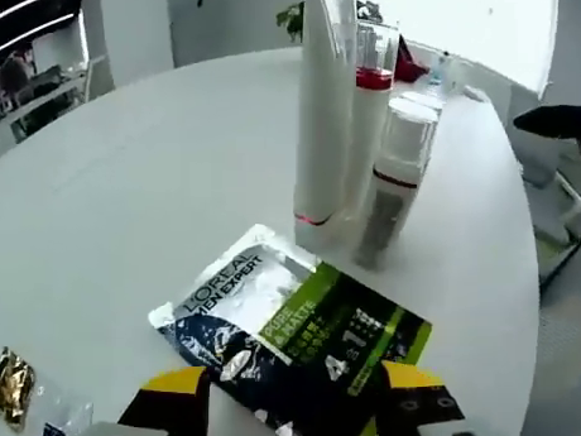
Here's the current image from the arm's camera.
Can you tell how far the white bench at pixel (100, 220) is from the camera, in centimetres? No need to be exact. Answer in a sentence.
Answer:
Measured from the camera, the white bench at pixel (100, 220) is 23 cm away.
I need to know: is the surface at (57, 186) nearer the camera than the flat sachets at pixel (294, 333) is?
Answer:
no
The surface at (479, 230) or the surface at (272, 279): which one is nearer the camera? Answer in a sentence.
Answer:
Out of the surface at (479, 230) and the surface at (272, 279), closest to the camera is the surface at (272, 279).
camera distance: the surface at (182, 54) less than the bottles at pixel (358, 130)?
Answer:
no
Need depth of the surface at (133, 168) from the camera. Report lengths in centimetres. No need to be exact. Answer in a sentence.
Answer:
Relative to the camera, the surface at (133, 168) sits at a depth of 30 cm.
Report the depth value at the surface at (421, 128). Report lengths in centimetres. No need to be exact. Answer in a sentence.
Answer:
Relative to the camera, the surface at (421, 128) sits at a depth of 12 cm.
